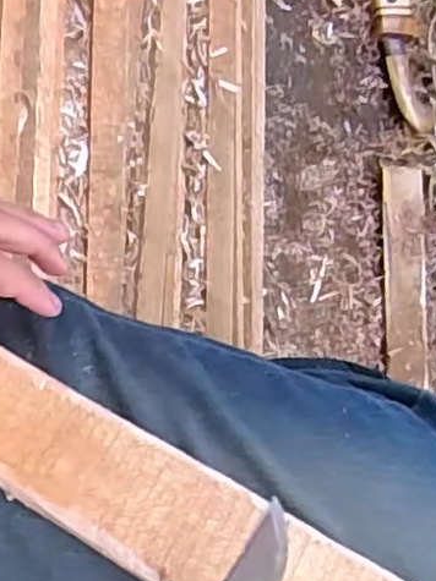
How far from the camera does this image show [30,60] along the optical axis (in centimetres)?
58.5

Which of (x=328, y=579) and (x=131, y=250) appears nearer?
(x=328, y=579)

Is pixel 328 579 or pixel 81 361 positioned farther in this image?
pixel 81 361

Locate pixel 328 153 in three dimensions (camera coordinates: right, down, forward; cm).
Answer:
(14.9, -18.6, 102.8)

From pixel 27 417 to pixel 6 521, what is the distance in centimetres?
4.6

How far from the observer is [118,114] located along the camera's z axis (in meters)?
0.672

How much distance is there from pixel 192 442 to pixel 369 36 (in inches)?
35.34

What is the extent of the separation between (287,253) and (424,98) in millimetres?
313

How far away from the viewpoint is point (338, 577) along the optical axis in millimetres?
269

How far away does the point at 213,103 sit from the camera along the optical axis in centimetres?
77.8

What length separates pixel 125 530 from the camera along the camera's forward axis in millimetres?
276

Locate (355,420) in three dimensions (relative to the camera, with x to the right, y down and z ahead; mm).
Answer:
(57, 54, 319)

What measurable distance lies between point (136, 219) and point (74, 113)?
0.368 feet

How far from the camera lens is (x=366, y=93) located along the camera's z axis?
1.064m

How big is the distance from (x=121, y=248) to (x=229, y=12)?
0.305 metres

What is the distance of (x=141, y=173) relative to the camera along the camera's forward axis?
708 millimetres

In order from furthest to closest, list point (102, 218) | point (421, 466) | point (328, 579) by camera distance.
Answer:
point (102, 218)
point (421, 466)
point (328, 579)

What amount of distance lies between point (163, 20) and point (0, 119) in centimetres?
24.5

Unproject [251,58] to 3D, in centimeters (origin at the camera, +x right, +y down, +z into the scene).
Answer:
(3.8, -26.9, 87.0)

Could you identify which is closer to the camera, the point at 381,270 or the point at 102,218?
the point at 102,218

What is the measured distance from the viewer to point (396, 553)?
0.932 ft

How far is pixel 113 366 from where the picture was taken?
32.0cm

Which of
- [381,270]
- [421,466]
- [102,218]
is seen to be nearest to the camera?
[421,466]
